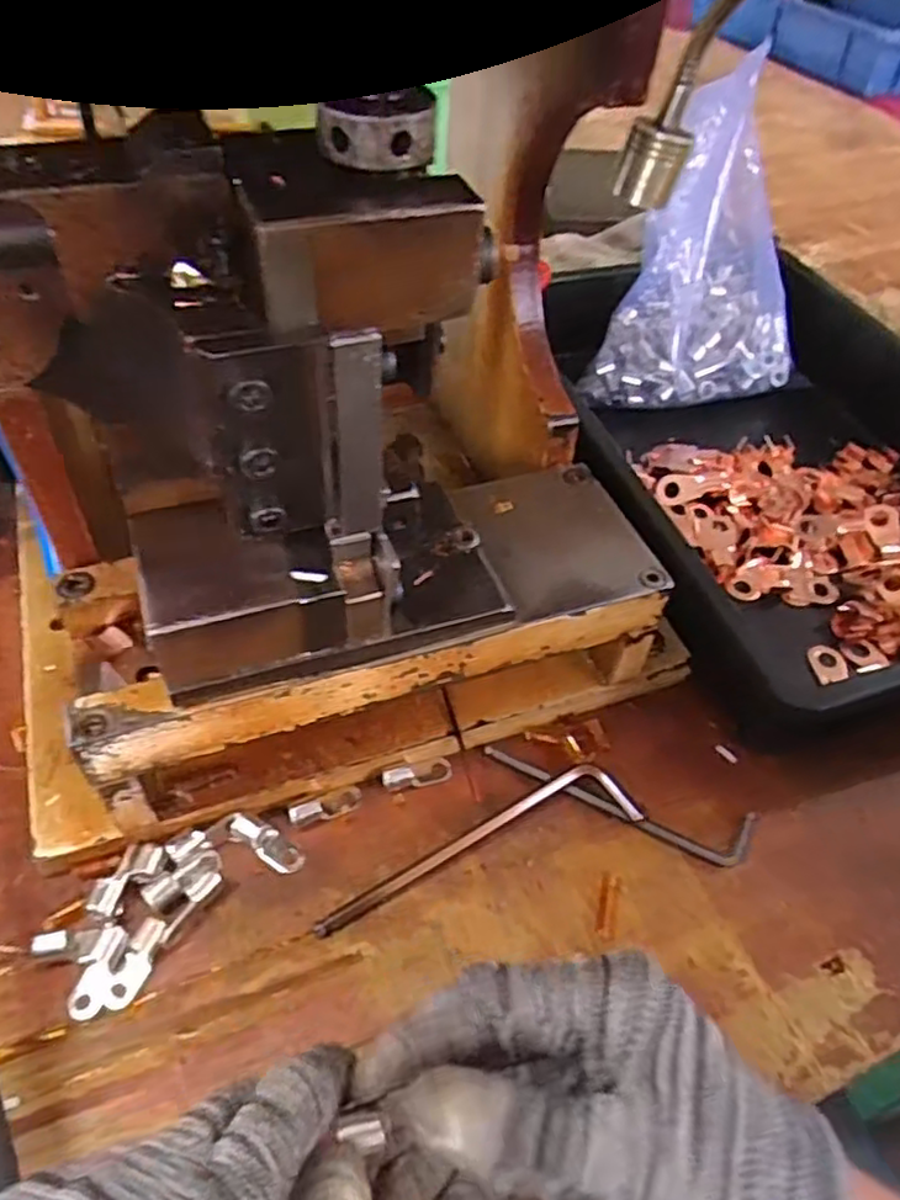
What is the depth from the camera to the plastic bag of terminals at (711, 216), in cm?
52.1
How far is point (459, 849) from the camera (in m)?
0.327
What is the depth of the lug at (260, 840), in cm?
33.3
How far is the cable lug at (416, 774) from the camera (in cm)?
36.0
